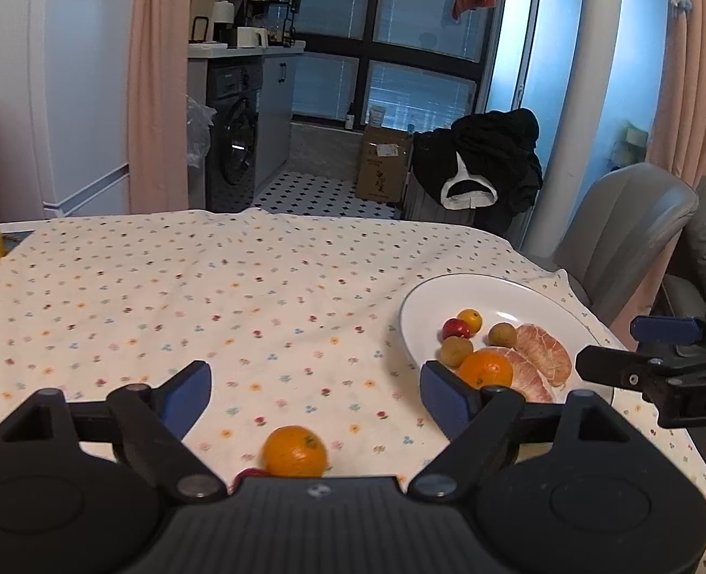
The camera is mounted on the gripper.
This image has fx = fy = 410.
By my estimate, the spot at (373,122) is 2.58 m from the camera.
Looking at the spot at (284,146) and the spot at (271,210), what sits nearer the lens is the spot at (271,210).
In this image, the depth of the spot at (507,62) is roughly 1.90 m.
From the spot at (373,122) to the spot at (300,331) it is 2.52 m.
In camera coordinates, the spot at (300,331) has a depth of 0.35 m.
